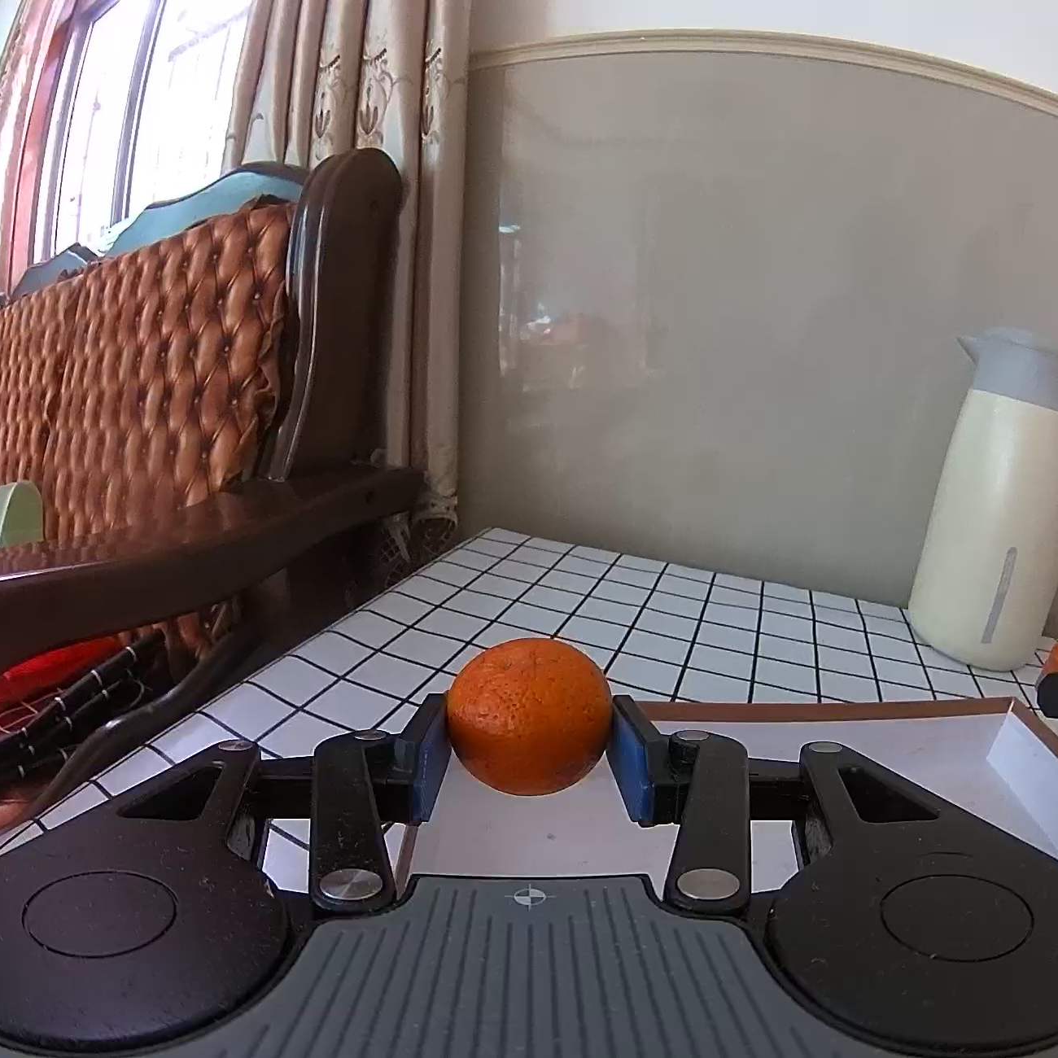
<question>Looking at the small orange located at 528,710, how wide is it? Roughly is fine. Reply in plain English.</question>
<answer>A grasp on the small orange located at 528,710 requires a jaw opening of about 4 cm.</answer>
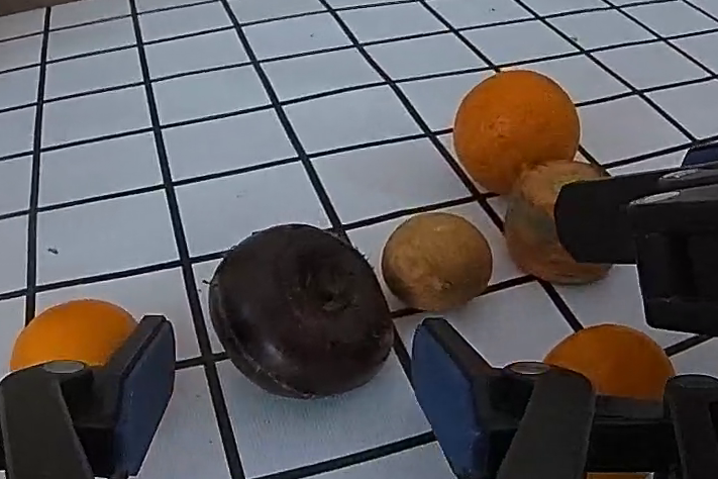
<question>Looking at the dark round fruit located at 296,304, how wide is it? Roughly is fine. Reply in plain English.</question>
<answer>A grasp on the dark round fruit located at 296,304 requires a jaw opening of about 4 cm.</answer>
